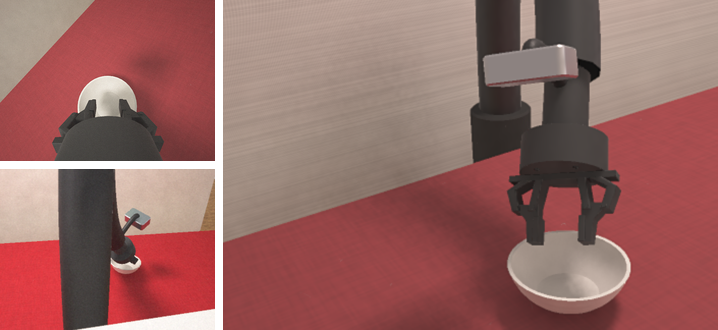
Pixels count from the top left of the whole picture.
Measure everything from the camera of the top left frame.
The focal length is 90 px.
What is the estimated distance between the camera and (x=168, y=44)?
0.198m

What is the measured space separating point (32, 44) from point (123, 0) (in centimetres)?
46.6

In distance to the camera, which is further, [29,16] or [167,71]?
[29,16]

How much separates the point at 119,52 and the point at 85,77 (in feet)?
0.346

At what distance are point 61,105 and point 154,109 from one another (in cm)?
19.7

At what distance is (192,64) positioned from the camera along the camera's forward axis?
174mm

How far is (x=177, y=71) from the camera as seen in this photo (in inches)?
6.90

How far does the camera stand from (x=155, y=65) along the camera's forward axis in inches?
7.40

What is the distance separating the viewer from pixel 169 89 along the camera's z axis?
168 mm

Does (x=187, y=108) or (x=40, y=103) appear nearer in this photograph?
(x=187, y=108)

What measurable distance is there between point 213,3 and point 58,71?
0.421 metres

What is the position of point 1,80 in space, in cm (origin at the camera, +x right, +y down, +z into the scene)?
(-50.8, 0.2, 41.7)

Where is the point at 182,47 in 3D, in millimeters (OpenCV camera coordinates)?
(162, -71, 189)

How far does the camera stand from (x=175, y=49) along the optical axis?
7.52 inches

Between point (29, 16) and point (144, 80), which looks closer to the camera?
point (144, 80)

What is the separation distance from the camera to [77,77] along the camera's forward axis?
0.217 metres

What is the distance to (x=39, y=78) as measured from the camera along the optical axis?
238 mm
